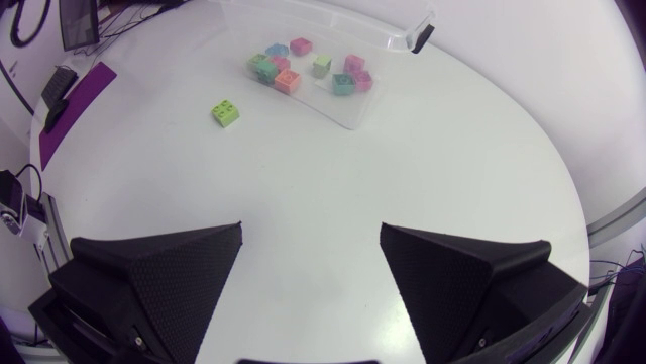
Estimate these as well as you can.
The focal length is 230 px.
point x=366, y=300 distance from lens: 22.5 centimetres.
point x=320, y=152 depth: 31.2 centimetres.
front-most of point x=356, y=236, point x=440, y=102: Point x=356, y=236.
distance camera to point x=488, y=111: 38.4 centimetres.
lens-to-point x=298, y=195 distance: 28.2 centimetres.
